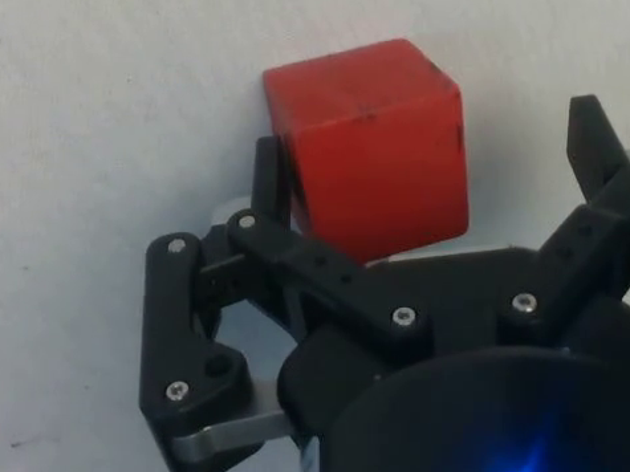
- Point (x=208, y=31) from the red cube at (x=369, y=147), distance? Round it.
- 7cm
